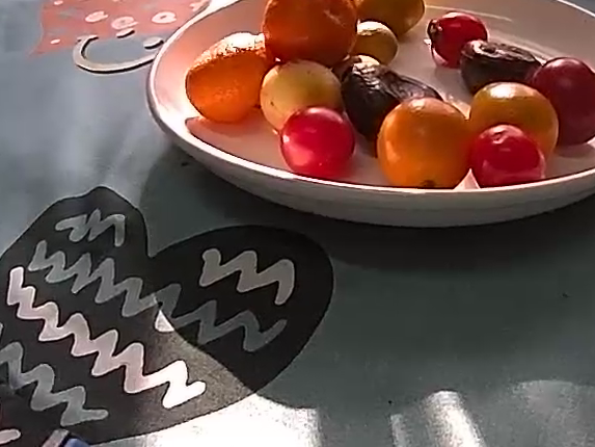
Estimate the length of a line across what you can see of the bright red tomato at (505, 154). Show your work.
Real span ≈ 2.7 cm
Opposite edges: (469, 159), (541, 150)
Apparent span = √((541 - 469)² + (159 - 150)²) = 73 px
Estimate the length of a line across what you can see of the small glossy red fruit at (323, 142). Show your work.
Real span ≈ 3.0 cm
Opposite edges: (280, 142), (355, 142)
Apparent span = 355 - 280 = 75 px
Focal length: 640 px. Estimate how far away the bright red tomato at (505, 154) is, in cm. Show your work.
Distance from the camera = focal length · real span / apparent span = 640 · 2.7 / 73 = 23.7 cm
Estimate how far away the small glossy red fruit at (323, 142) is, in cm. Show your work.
Distance from the camera = focal length · real span / apparent span = 640 · 3.0 / 75 = 25.6 cm
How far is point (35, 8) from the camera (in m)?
0.45
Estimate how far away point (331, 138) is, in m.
0.25
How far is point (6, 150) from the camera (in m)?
0.31
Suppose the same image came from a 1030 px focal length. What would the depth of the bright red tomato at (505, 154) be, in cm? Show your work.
Distance from the camera = focal length · real span / apparent span = 1030 · 2.7 / 73 = 38.1 cm
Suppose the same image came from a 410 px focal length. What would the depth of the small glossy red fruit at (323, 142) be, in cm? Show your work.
Distance from the camera = focal length · real span / apparent span = 410 · 3.0 / 75 = 16.4 cm
